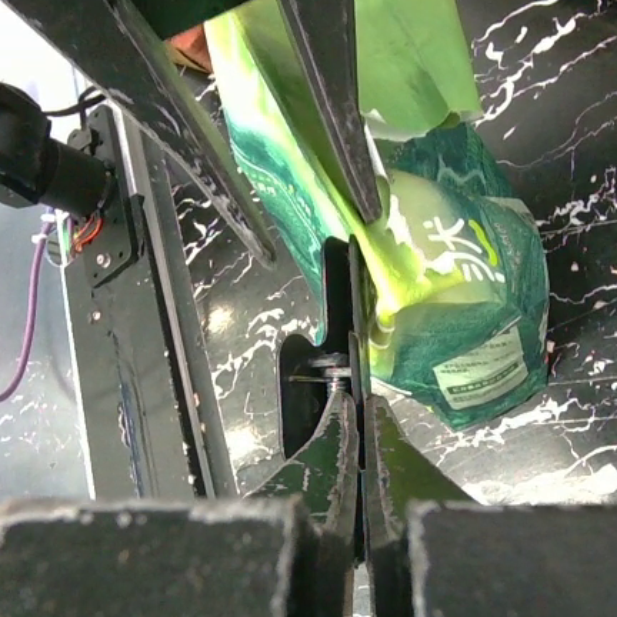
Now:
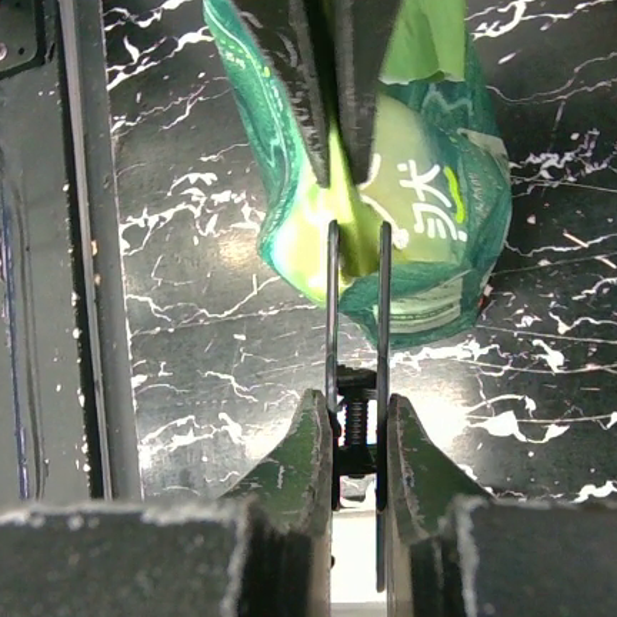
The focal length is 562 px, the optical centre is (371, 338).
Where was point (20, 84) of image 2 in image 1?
[123, 281]
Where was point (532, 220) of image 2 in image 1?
[575, 268]
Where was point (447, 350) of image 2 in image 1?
[526, 416]
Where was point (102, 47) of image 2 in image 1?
[178, 233]
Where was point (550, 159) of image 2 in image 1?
[576, 206]
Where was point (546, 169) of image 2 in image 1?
[575, 216]
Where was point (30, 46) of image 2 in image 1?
[126, 249]
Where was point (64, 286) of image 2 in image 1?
[176, 438]
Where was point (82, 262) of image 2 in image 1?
[188, 414]
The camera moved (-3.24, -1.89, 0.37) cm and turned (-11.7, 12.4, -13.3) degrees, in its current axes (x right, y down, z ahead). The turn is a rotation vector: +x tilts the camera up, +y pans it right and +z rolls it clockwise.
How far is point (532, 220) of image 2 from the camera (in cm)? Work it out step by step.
Same point in image 1: (575, 268)
Lens distortion: small
With the camera's turn undone = (575, 268) rotated by (11.7, -12.4, 13.3) degrees = (475, 190)
Parallax in x = 475 - 532 = -57 px
Pixels from centre = 475 - 371 = 104 px
Depth = (focal length * move right - pixels from centre * move ahead) / parallax = (562 * (-3.24) - 104 * 0.37) / (-57) = (-1820.88 - 38.48) / (-57) = -1859.36 / (-57) = 32.6 cm
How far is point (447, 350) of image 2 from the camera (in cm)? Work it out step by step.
Same point in image 1: (526, 416)
Lens distortion: small
With the camera's turn undone = (526, 416) rotated by (11.7, -12.4, 13.3) degrees = (392, 319)
Parallax in x = 392 - 447 = -55 px
Pixels from centre = 392 - 371 = 21 px
Depth = (focal length * move right - pixels from centre * move ahead) / parallax = (562 * (-3.24) - 21 * 0.37) / (-55) = (-1820.88 - 7.77) / (-55) = -1828.65 / (-55) = 33.2 cm
